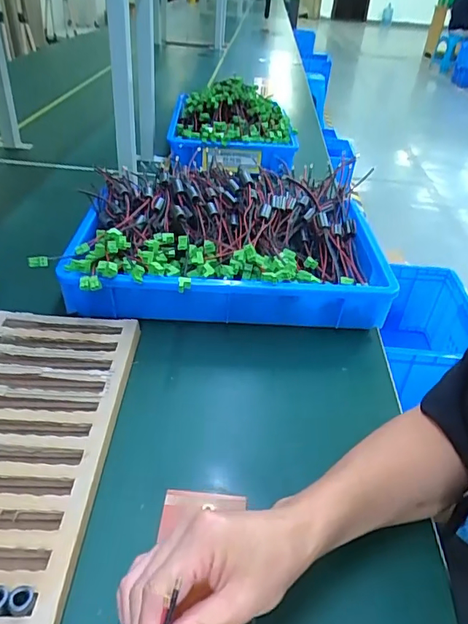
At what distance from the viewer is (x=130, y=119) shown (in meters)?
0.877

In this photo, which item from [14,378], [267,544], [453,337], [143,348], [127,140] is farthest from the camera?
[453,337]

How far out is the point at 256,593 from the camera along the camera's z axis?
0.299m

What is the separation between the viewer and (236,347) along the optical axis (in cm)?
62.2

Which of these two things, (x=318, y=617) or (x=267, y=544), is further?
(x=318, y=617)

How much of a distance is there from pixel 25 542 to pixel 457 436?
0.367 m

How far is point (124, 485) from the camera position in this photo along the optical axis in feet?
1.443

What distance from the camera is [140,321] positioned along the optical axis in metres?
0.617

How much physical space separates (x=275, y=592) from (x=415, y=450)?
180mm

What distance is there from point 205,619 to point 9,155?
96.9 centimetres

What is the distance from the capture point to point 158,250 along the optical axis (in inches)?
24.23

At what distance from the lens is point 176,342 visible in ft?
2.020

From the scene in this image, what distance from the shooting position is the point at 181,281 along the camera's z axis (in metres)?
0.568

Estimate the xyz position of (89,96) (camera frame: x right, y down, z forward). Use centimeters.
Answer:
(-31.3, -46.7, 104.2)

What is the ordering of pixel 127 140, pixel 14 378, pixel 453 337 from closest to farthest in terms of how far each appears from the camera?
pixel 14 378 < pixel 127 140 < pixel 453 337

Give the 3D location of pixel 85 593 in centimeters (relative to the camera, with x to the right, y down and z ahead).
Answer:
(-11.3, 21.4, 36.6)

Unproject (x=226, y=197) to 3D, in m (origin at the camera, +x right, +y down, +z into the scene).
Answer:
(-0.011, -0.167, 0.704)

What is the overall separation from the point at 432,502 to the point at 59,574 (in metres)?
0.306

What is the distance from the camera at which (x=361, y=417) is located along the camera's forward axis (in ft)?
1.939

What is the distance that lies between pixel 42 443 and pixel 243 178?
1.537 ft

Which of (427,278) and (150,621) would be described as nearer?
(150,621)

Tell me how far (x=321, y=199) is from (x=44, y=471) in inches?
22.81
